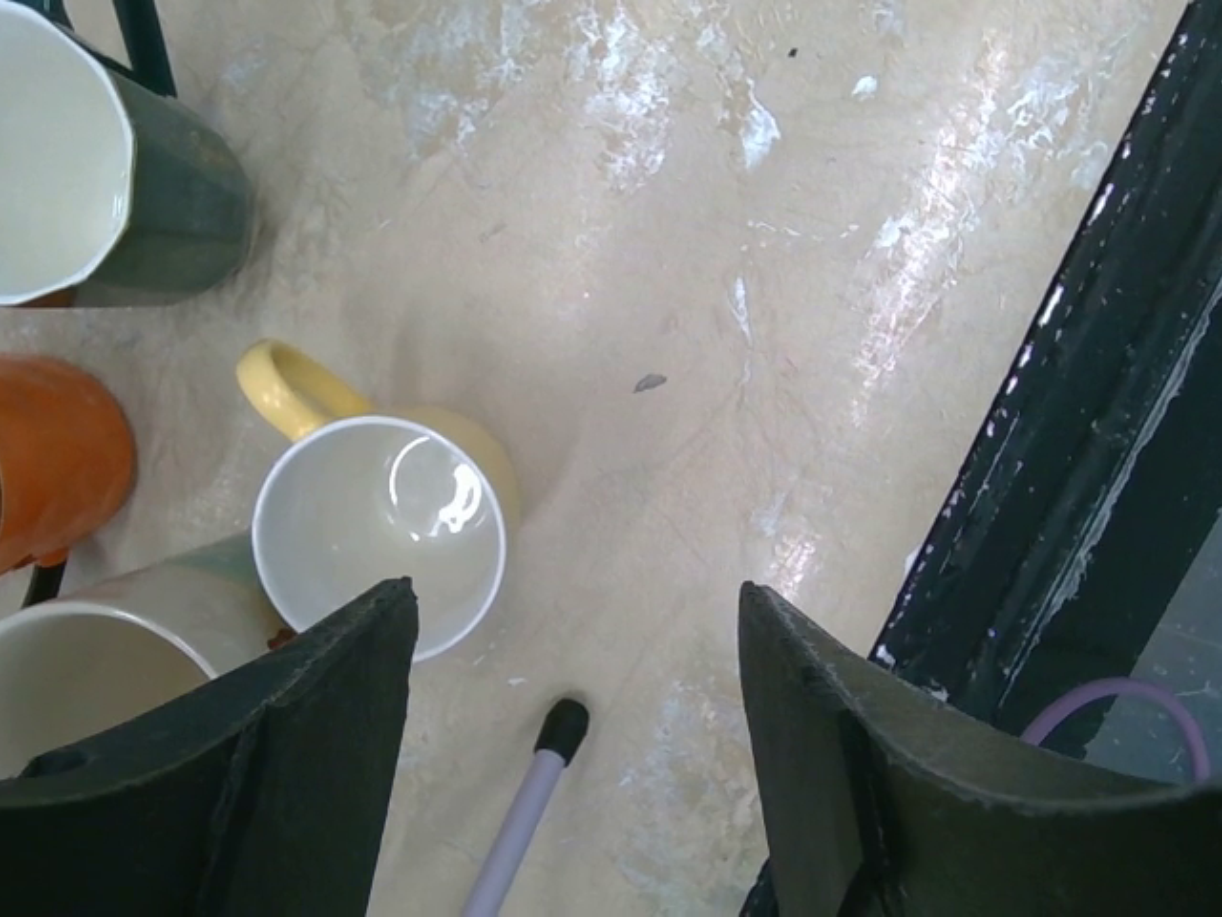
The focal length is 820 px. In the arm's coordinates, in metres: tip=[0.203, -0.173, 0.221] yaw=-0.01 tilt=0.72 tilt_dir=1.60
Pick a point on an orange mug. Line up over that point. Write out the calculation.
Orange mug: at (8, 419)
Where the gripper would land: (612, 464)
Gap right in the image ≈ -0.208 m
Gap up in the image ≈ 0.023 m
Image right, in the arm's axes = (cos(yaw), sin(yaw)) = (cos(-0.01), sin(-0.01)) = (1.000, -0.010)
Image up, in the arm's axes = (-sin(yaw), cos(yaw)) = (0.010, 1.000)
Move = gap right * image right + gap up * image up = -0.208 * (1.000, -0.010) + 0.023 * (0.010, 1.000) = (-0.208, 0.025) m
Goal = tip + move = (0.203, -0.173) + (-0.208, 0.025) = (-0.005, -0.148) m
Distance to move = sqrt((-0.208)^2 + 0.025^2) = 0.209 m
Already lined up (within 0.02 m)? 0.209 >= 0.02, so no
